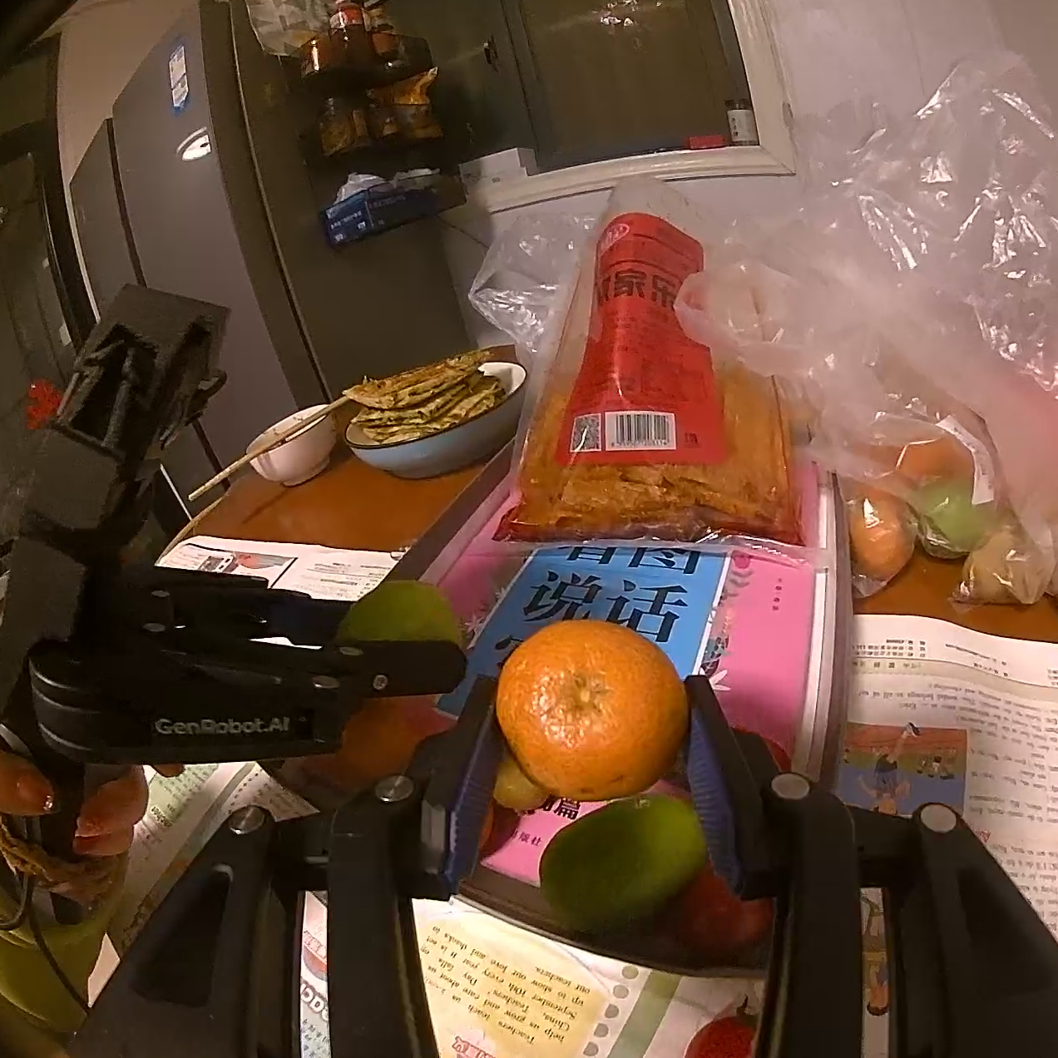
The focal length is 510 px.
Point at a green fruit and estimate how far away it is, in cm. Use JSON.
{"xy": [398, 609], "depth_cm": 17.5}
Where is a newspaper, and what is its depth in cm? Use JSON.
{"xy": [1008, 755], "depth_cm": 15.2}
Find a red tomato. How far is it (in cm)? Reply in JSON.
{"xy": [717, 924], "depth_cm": 11.1}
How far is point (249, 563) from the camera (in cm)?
38.8
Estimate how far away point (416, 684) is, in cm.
15.8
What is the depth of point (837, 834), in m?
0.062
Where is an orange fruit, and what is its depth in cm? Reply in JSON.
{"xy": [592, 703], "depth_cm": 9.5}
